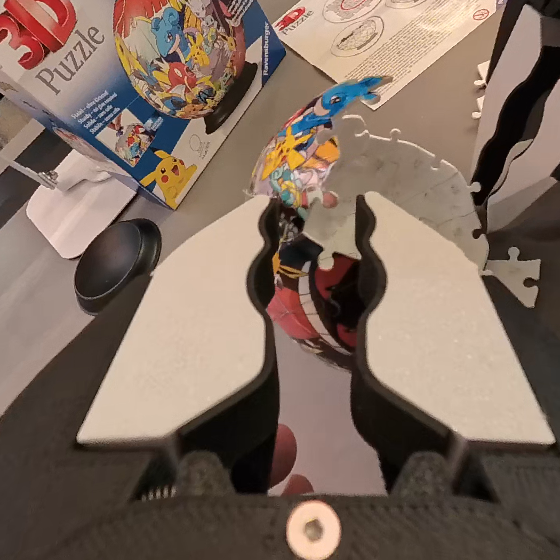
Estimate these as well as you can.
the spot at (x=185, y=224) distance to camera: 363 millimetres
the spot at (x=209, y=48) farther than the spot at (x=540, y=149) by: 176 millimetres
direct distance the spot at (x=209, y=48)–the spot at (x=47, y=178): 237 millimetres
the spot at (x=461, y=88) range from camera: 278 millimetres
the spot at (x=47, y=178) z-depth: 465 millimetres
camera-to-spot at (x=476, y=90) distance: 271 millimetres
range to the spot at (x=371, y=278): 98 millimetres
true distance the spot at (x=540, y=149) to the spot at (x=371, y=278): 124 millimetres
